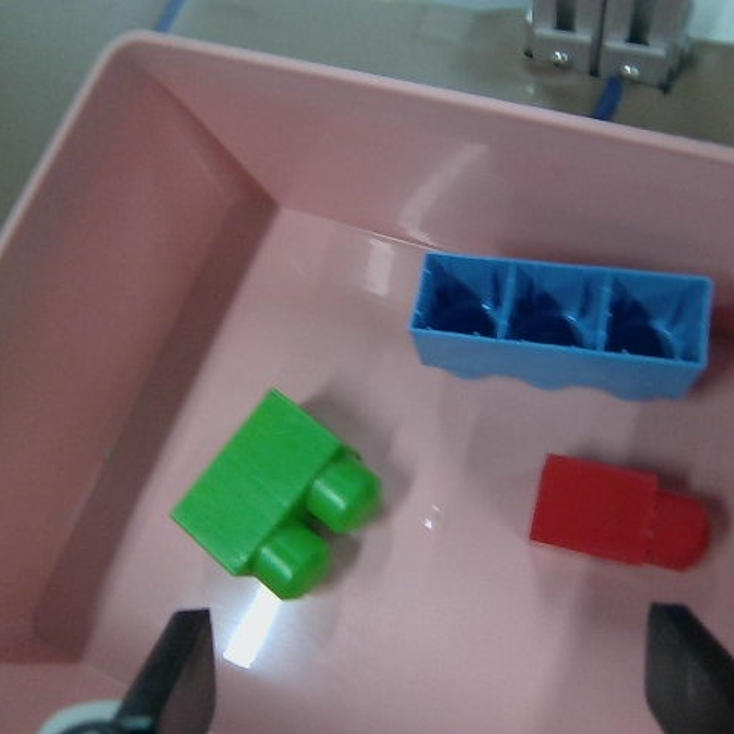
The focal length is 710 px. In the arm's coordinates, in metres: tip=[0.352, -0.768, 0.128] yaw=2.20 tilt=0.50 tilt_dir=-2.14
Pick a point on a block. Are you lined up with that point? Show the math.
Block: pixel (283, 474)
Where the gripper would land: (469, 625)
Error right in the picture ~ -0.063 m
Error up in the picture ~ 0.055 m
Picture right, in the arm's axes = (cos(yaw), sin(yaw)) = (cos(2.20), sin(2.20)) = (-0.589, 0.808)
Picture up, in the arm's axes = (-sin(yaw), cos(yaw)) = (-0.808, -0.589)
Move = error right * picture right + error up * picture up = -0.063 * (-0.589, 0.808) + 0.055 * (-0.808, -0.589) = (-0.007, -0.083) m
Target = tip + move = (0.352, -0.768) + (-0.007, -0.083) = (0.345, -0.851) m
Distance to move = sqrt((-0.007)**2 + (-0.083)**2) = 0.083 m
Lined up (within 0.02 m)? 0.083 >= 0.02, so no
